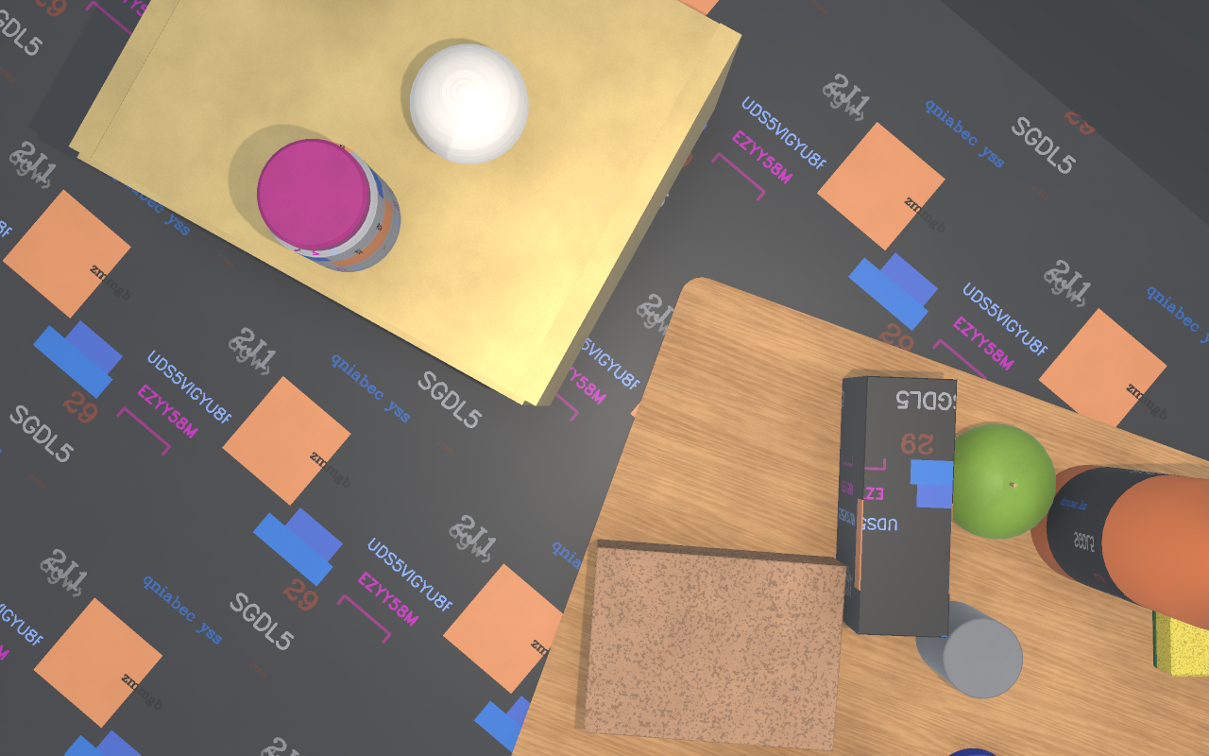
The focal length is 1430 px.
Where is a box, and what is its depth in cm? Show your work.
Pixel: (715, 645)
Opposite edges: (590, 635), (839, 654)
Size in the image = sqrt((839 - 590)**2 + (654 - 635)**2) = 250 px
True size ~ 17.6 cm
Distance = focal length * true size / size in the image = 1430 * 17.6 / 250 = 100.7 cm
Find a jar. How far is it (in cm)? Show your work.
Pixel: (328, 205)
Opposite edges: (287, 247), (369, 165)
Size in the image = sqrt((369 - 287)**2 + (247 - 165)**2) = 116 px
True size ~ 6.1 cm
Distance = focal length * true size / size in the image = 1430 * 6.1 / 116 = 75.2 cm
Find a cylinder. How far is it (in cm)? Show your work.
Pixel: (974, 653)
Opposite edges: (948, 631), (1014, 683)
Size in the image = sqrt((1014 - 948)**2 + (683 - 631)**2) = 84 px
True size ~ 5.7 cm
Distance = focal length * true size / size in the image = 1430 * 5.7 / 84 = 97.0 cm
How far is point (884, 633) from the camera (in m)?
0.968
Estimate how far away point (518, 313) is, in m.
0.859
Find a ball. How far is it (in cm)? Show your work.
Pixel: (468, 104)
Opposite edges: (469, 44), (469, 163)
Size in the image = 163 - 44 = 119 px
True size ~ 6.6 cm
Distance = focal length * true size / size in the image = 1430 * 6.6 / 119 = 79.3 cm
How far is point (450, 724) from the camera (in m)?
1.069
